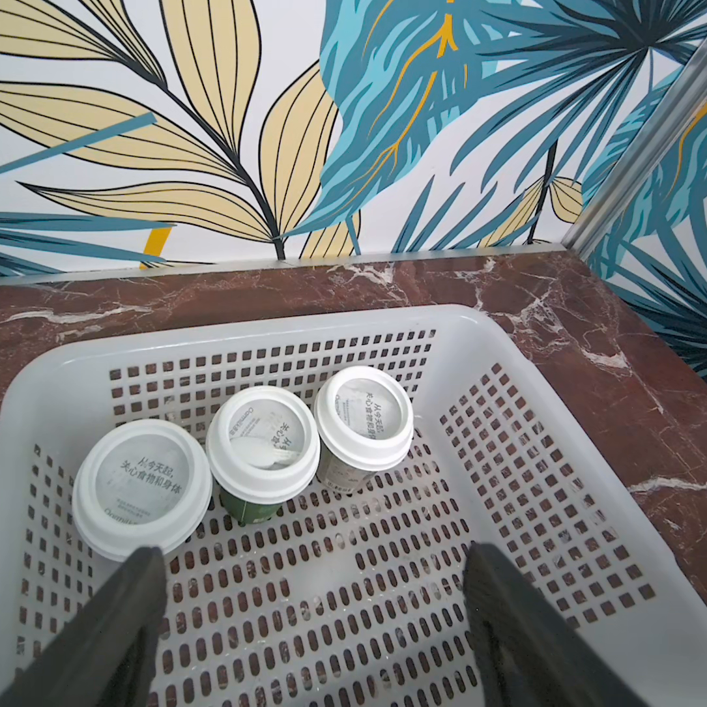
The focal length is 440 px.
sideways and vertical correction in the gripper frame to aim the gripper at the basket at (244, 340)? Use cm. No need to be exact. You'd move 5 centimetres left and 6 centimetres down.
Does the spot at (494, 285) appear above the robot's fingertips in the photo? Yes.
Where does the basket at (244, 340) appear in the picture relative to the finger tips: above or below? In the picture, the basket at (244, 340) is above the finger tips.
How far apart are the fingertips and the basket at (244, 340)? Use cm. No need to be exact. 21 centimetres in a straight line.
